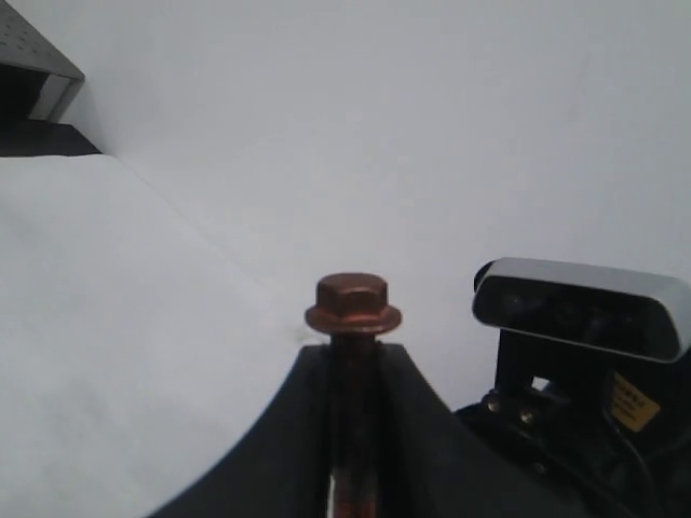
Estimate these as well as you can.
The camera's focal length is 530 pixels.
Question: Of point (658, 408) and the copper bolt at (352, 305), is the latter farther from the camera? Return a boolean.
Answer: False

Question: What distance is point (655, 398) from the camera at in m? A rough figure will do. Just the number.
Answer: 0.22

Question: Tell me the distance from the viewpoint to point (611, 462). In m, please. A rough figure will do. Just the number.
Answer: 0.19

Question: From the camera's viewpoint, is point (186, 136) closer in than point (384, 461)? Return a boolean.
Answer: False

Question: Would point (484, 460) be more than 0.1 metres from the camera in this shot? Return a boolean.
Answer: False

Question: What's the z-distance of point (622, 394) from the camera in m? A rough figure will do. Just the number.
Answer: 0.22

